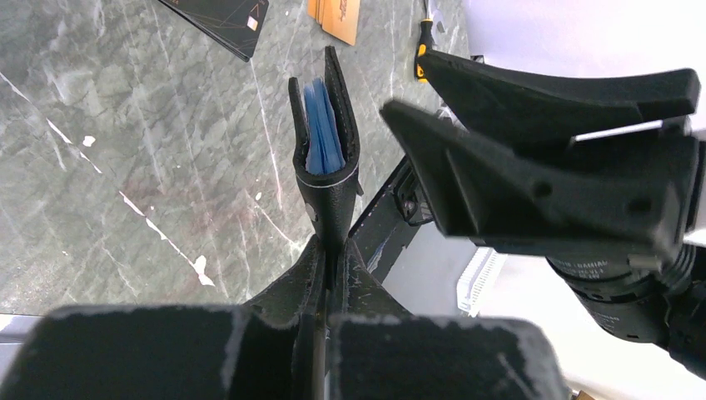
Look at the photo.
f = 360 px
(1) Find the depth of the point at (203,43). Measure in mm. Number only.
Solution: 276
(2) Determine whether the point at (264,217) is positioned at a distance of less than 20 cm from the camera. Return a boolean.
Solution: false
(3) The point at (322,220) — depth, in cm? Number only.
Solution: 11.3
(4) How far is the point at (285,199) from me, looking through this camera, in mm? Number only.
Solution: 370
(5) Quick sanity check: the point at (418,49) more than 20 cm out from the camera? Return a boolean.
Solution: true
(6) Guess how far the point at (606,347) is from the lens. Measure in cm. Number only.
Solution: 164.8
